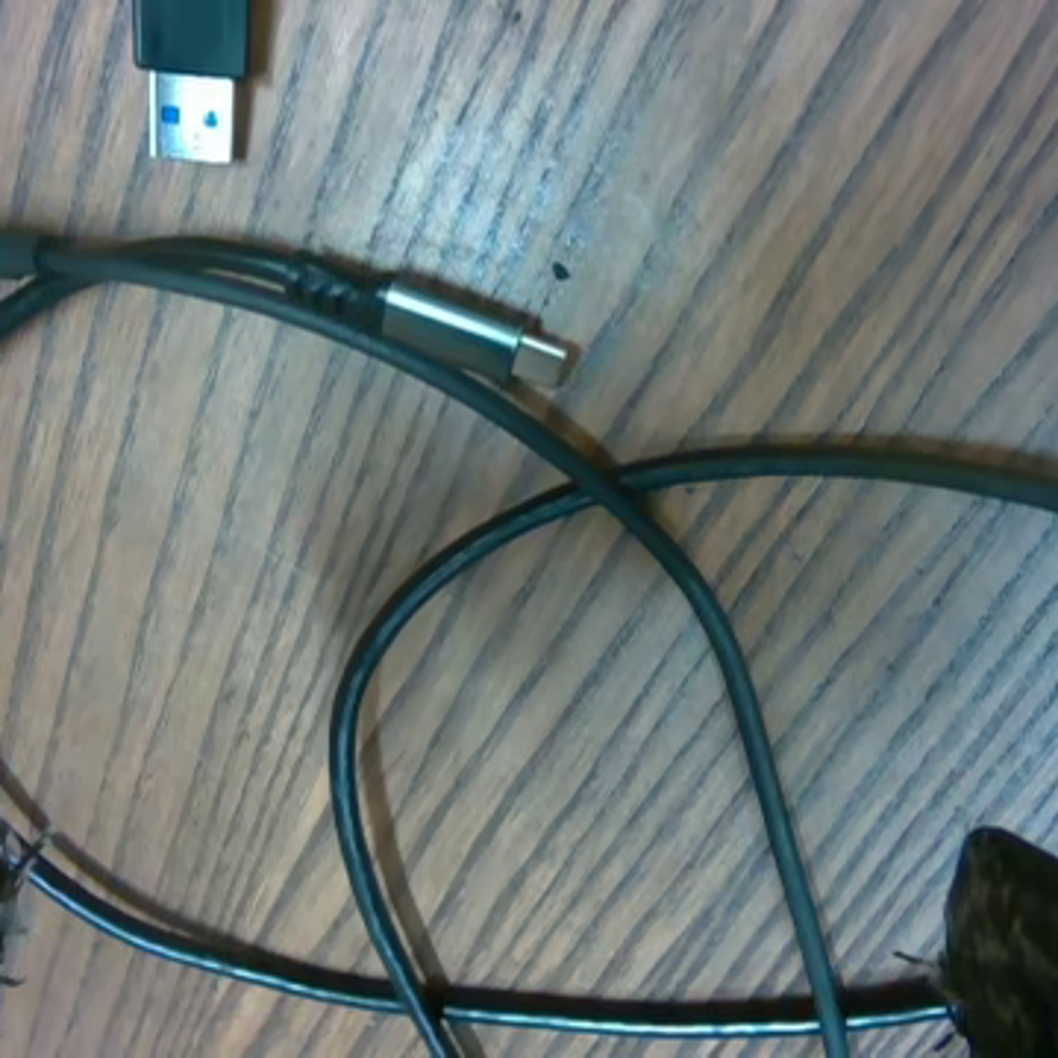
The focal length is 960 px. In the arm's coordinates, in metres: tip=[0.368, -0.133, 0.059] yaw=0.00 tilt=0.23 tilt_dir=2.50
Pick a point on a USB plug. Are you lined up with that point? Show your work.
USB plug: pixel (177, 42)
Where the gripper would land: (568, 624)
Error right in the image ≈ -0.059 m
Error up in the image ≈ 0.089 m
Image right, in the arm's axes = (cos(yaw), sin(yaw)) = (cos(0.00), sin(0.00)) = (1.000, 0.000)
Image up, in the arm's axes = (-sin(yaw), cos(yaw)) = (0.000, 1.000)
Move = error right × image right + error up × image up = -0.059 × (1.000, 0.000) + 0.089 × (0.000, 1.000) = (-0.059, 0.089) m
Target = tip + move = (0.368, -0.133) + (-0.059, 0.089) = (0.309, -0.044) m
Length of the move = √((-0.059)² + 0.089²) = 0.107 m
Lined up (within 0.02 m)? 0.107 ≥ 0.02, so no
